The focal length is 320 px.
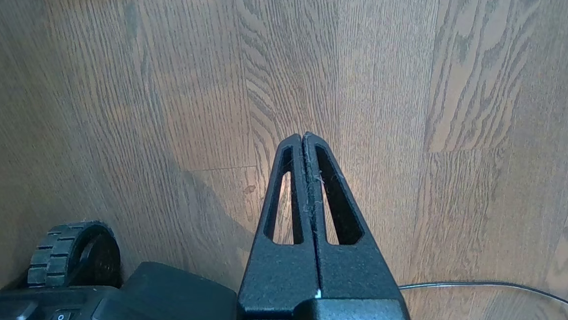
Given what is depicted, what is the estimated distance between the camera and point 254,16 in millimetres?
399

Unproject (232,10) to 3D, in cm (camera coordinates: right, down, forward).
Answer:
(-6.6, -18.9, 39.6)

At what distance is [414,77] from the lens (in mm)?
430

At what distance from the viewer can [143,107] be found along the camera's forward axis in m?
0.448

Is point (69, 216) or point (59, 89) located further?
point (69, 216)

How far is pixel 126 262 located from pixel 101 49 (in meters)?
0.365

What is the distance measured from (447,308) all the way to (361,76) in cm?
47.9

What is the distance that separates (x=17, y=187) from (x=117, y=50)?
0.968 ft

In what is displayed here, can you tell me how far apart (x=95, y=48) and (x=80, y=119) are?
109 millimetres

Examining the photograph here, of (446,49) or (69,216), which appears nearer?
(446,49)

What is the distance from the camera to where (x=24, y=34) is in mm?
404

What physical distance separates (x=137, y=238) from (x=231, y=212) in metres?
0.176

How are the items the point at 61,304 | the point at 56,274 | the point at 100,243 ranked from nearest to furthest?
the point at 61,304
the point at 56,274
the point at 100,243

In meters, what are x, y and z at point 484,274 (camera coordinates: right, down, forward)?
(0.360, 0.206, 0.576)

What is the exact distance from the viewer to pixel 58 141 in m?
0.467

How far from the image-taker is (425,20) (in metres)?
0.401

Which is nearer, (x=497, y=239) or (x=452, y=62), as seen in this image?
(x=452, y=62)

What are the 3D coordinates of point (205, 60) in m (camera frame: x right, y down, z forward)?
(-0.106, -0.134, 0.421)

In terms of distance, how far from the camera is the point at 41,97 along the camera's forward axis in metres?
0.439

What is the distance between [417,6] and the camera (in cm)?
39.4

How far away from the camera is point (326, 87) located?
0.435m

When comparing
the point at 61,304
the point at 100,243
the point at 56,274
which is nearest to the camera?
the point at 61,304

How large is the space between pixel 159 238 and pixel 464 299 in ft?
1.868
